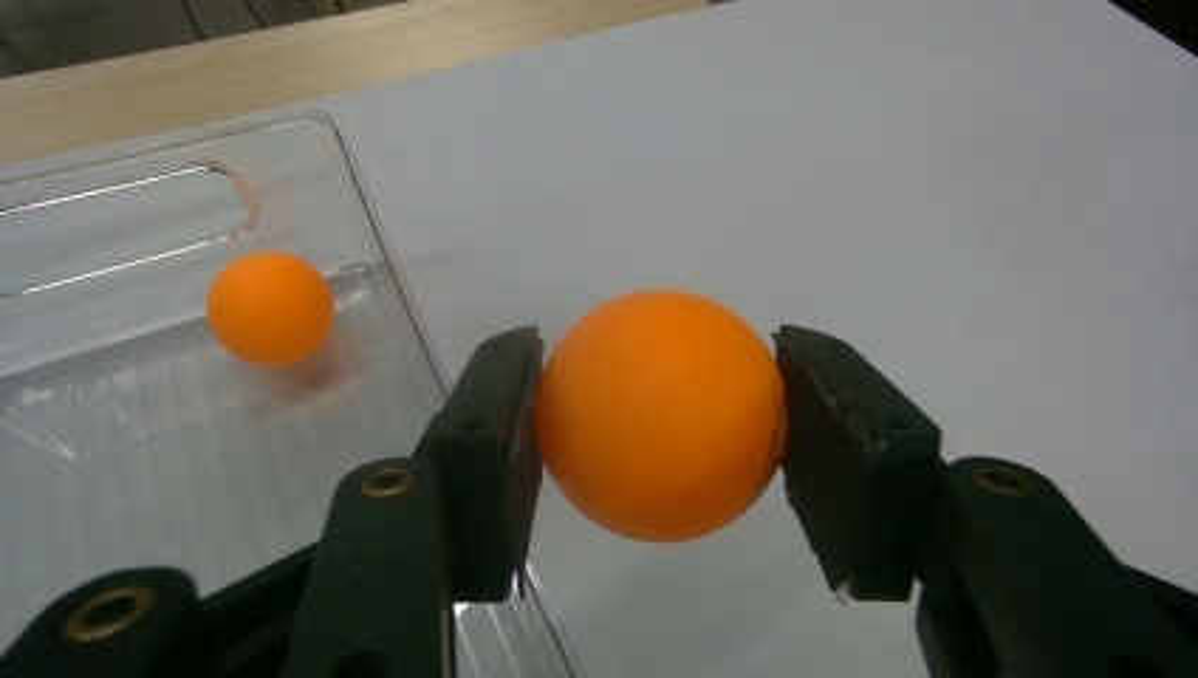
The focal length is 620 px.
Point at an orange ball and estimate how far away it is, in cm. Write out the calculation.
Position in the image: (272, 309)
Opposite edges: (246, 356), (296, 258)
Apparent size = sqrt((296 - 246)^2 + (356 - 258)^2) = 110 px
Real size: about 3.7 cm
Distance = focal length * real size / apparent size = 620 * 3.7 / 110 = 20.9 cm
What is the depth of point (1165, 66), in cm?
39.8
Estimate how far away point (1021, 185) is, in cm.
32.7
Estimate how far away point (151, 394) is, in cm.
22.0
